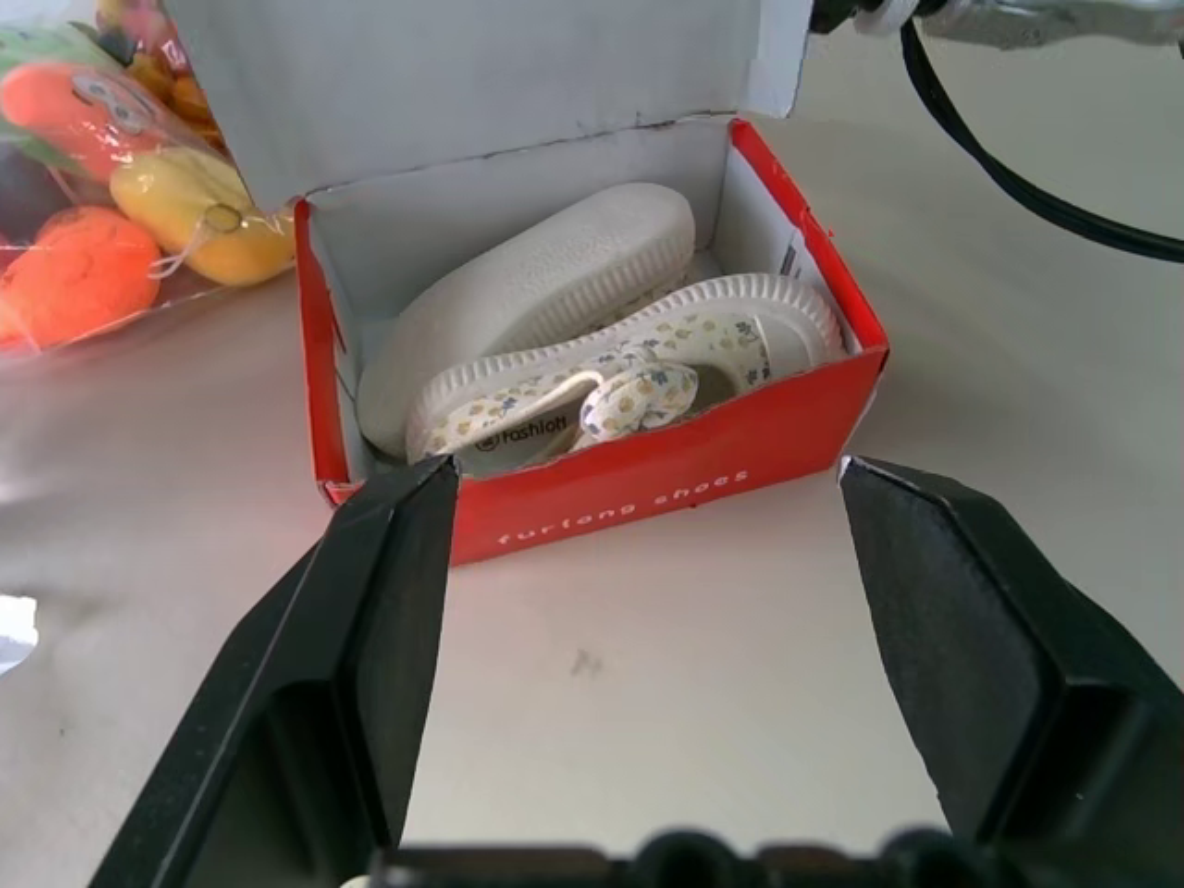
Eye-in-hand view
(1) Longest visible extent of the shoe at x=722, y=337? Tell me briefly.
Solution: 152 millimeters end to end.
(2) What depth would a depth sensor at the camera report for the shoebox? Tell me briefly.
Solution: 270 millimeters, roughly.
